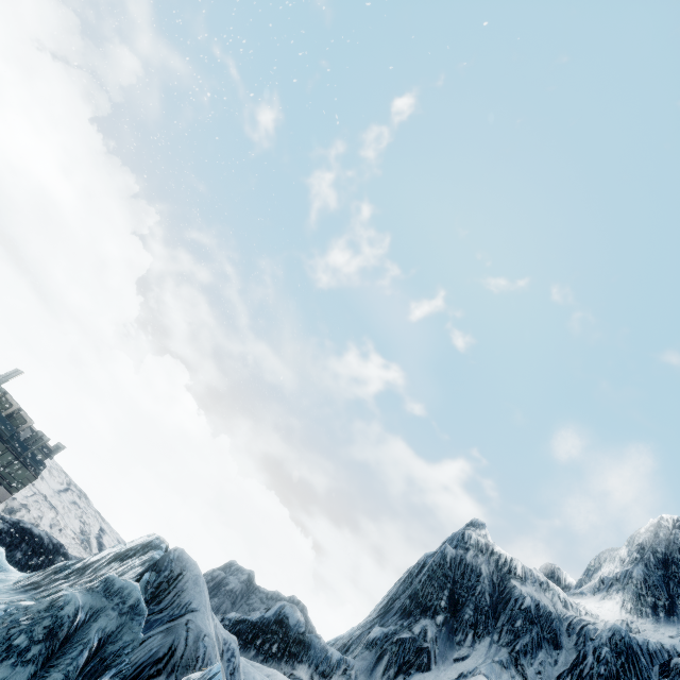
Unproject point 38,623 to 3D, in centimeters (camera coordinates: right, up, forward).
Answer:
(-354, -333, 400)

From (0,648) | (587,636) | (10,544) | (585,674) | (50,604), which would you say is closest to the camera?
(0,648)

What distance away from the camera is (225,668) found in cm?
728

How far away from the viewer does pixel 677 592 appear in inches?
795

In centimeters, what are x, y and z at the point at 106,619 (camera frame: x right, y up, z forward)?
(-321, -385, 468)

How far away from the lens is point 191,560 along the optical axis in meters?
6.89

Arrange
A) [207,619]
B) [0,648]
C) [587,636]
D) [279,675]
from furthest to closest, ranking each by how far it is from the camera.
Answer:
[587,636] > [279,675] > [207,619] > [0,648]

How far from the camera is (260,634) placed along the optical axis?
1427cm

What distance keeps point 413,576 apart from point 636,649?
10364 millimetres

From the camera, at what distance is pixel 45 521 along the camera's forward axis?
3447cm

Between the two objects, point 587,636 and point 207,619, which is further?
point 587,636

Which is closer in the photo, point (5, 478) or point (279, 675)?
point (279, 675)

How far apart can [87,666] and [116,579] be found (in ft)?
3.66

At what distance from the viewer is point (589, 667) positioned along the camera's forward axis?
45.2 ft

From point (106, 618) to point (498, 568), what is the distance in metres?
22.7

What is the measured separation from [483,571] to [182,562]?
787 inches

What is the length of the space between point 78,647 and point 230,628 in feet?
42.5

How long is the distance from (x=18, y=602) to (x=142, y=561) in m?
2.26

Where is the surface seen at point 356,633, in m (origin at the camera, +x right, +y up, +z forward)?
(0.86, -15.28, 17.69)

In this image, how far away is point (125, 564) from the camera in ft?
20.7

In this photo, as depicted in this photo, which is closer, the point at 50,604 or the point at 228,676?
the point at 50,604

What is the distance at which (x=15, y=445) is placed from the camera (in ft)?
91.4

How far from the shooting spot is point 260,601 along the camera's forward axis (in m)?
34.7
